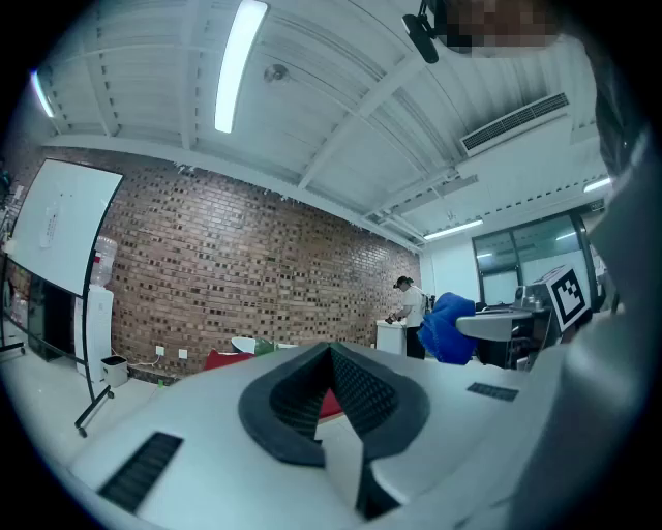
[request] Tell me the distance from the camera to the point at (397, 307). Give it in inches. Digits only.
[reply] 149.3
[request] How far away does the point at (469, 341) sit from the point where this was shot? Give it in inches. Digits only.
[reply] 7.3
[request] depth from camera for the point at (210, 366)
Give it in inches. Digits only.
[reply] 22.6
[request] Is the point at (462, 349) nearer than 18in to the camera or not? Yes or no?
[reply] yes
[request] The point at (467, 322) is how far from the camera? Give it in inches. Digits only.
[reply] 7.2
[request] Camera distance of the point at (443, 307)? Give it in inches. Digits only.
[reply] 9.5
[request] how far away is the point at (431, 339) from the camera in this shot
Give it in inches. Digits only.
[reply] 8.8
